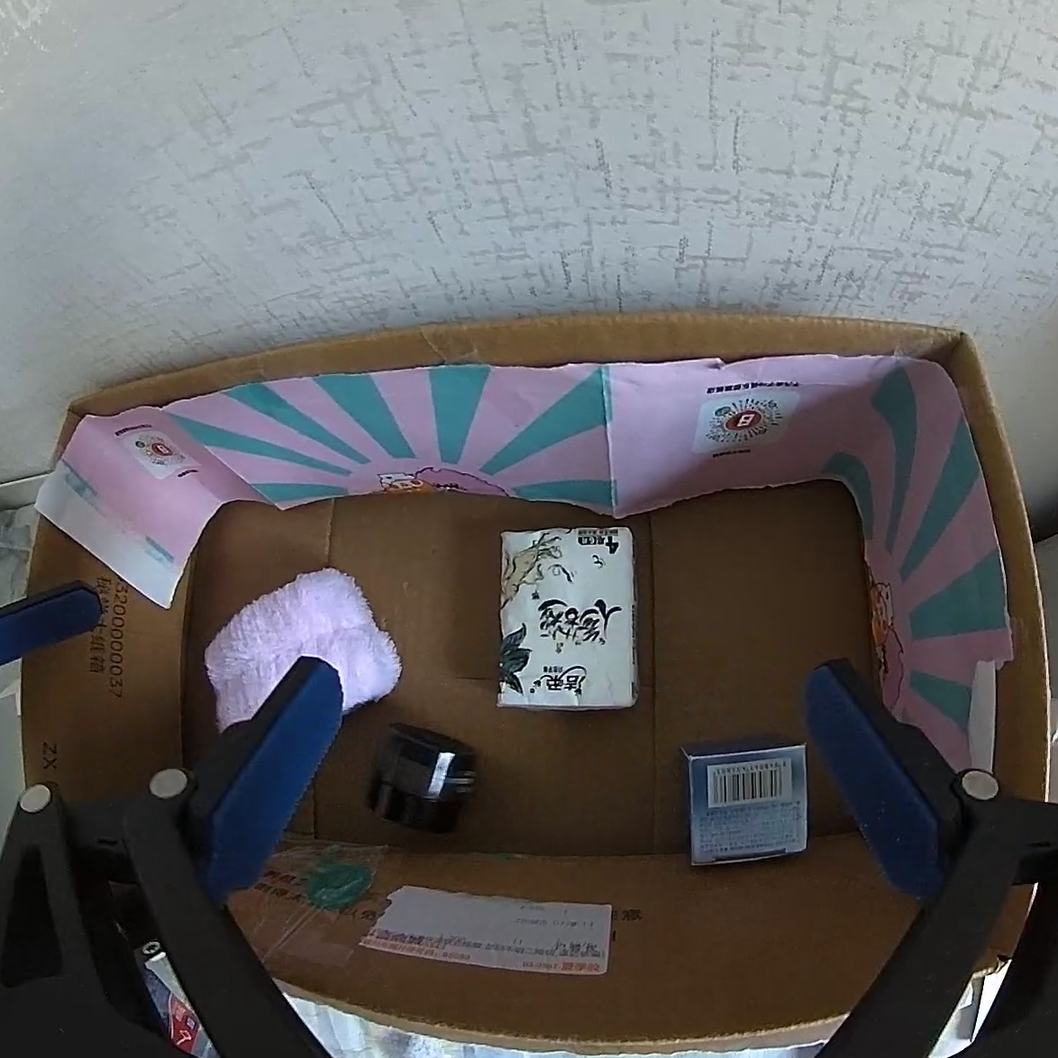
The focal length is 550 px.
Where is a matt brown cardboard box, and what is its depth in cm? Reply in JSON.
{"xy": [1011, 579], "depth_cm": 9.8}
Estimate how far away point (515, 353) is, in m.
0.13
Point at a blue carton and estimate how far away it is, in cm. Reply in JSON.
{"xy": [747, 799], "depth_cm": 14.4}
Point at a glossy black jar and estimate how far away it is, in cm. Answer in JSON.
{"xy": [421, 781], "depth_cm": 16.6}
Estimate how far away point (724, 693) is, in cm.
18.3
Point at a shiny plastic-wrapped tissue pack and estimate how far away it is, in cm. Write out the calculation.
Pixel: (570, 615)
Edges: (568, 528), (568, 710)
Size in pixels = 710 - 528 = 182 px
Actual size ≈ 6.2 cm
Distance from the camera = focal length * actual size / size in pixels = 550 * 6.2 / 182 = 18.7 cm
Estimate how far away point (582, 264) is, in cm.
13.0
